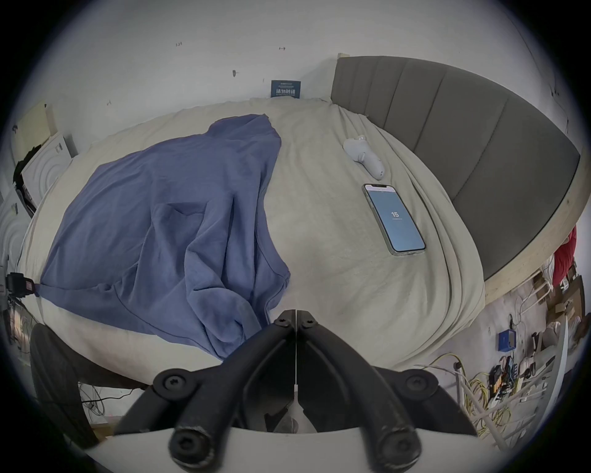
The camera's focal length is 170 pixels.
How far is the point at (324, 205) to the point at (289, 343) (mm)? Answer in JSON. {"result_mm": 209}
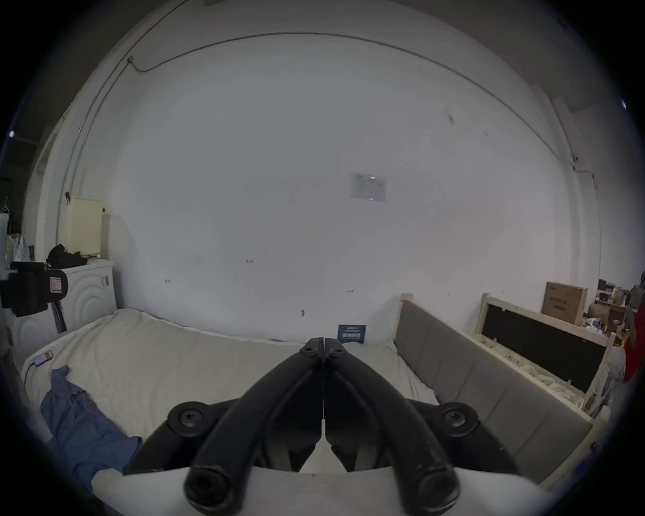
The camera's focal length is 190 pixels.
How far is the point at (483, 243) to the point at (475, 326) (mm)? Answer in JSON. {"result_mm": 694}
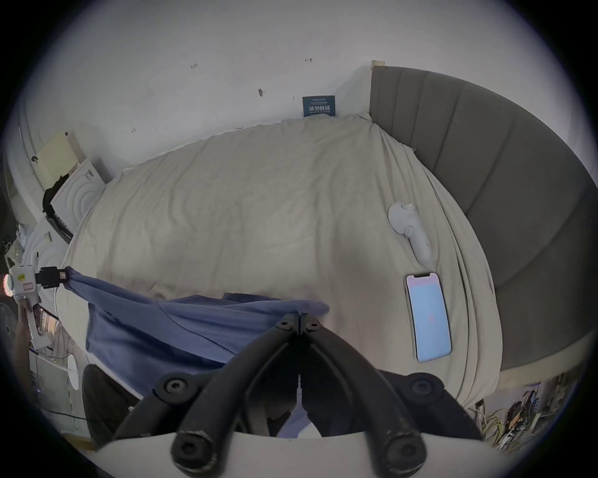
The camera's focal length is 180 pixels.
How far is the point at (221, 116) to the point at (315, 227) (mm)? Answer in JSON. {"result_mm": 971}
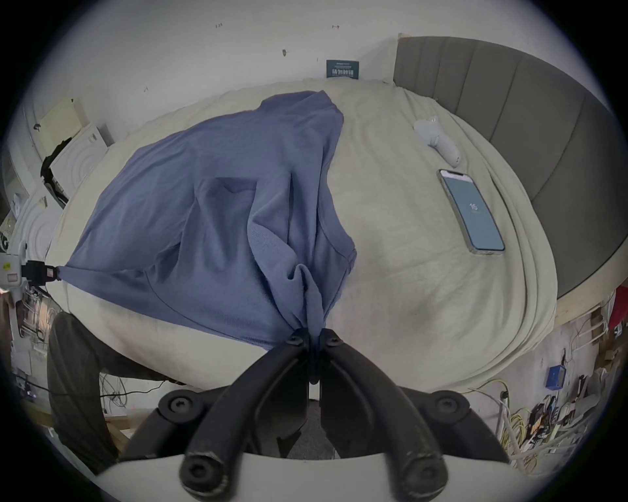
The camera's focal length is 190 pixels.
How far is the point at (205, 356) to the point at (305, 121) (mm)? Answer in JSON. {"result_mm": 383}
